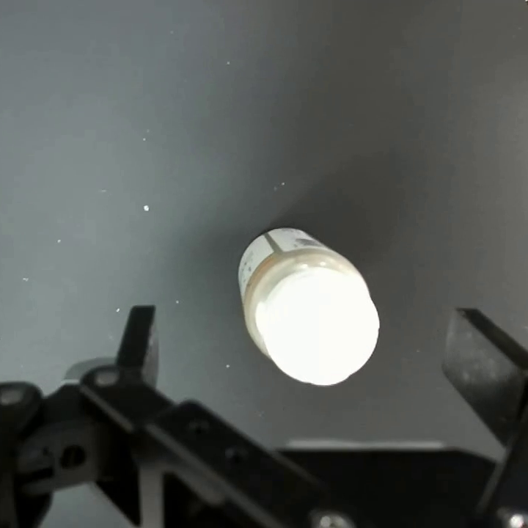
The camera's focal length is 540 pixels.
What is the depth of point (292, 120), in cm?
28.4
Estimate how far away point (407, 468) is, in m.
0.091
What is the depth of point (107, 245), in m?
0.301
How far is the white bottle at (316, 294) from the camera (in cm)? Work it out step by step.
Actual size ≈ 4.8 cm
Opposite edges: (260, 350), (349, 262)
Size in pixels = √((349 - 260)² + (350 - 262)²) = 125 px
Depth = focal length · actual size / size in pixels = 540 · 4.8 / 125 = 20.7 cm
